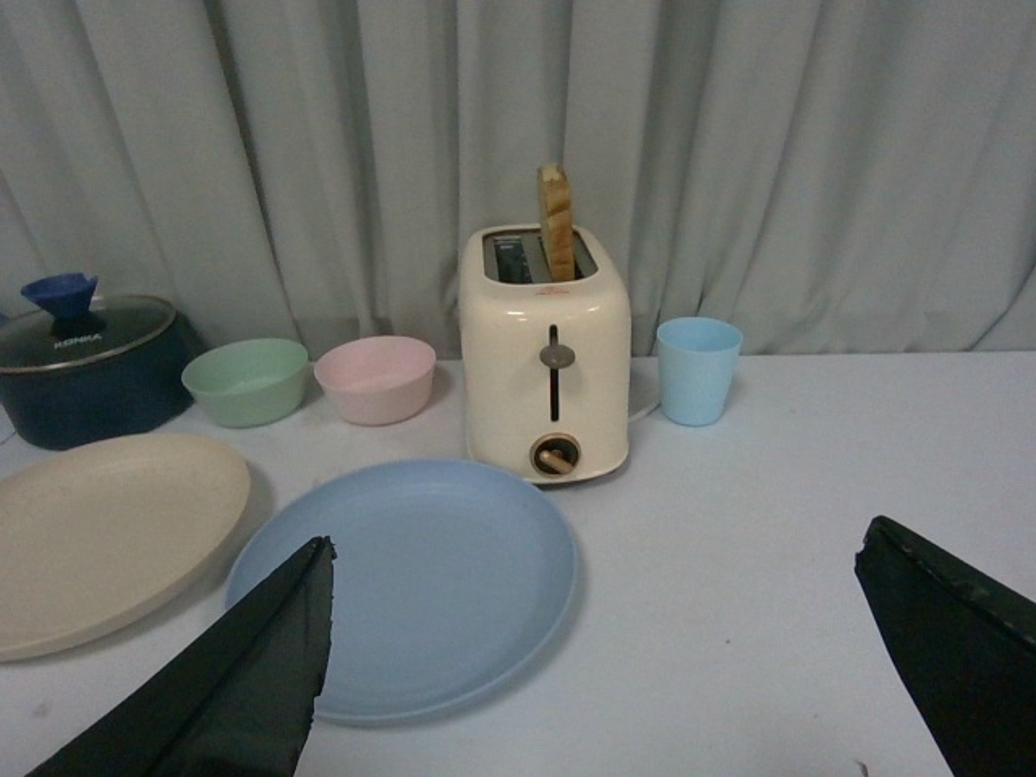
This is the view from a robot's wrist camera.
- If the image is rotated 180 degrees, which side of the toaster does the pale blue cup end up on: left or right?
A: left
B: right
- A
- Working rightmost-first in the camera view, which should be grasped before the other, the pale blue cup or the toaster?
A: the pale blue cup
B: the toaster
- A
